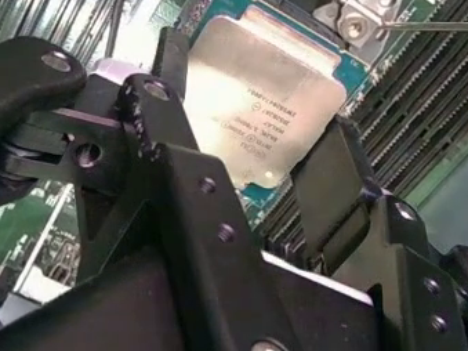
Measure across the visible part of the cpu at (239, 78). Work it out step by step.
Physical size ≈ 4.3 cm
Edge pixels: (192, 41), (316, 140)
Size in the image = sqrt((316 - 192)^2 + (140 - 41)^2) = 159 px
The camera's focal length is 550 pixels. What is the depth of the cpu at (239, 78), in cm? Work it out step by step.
Distance = focal length * physical size / size in the image = 550 * 4.3 / 159 = 14.9 cm
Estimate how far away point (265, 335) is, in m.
0.064
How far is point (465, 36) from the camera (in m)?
0.177
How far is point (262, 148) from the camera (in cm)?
15.0
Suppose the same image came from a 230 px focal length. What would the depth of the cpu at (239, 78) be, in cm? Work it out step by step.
Distance = focal length * physical size / size in the image = 230 * 4.3 / 159 = 6.2 cm
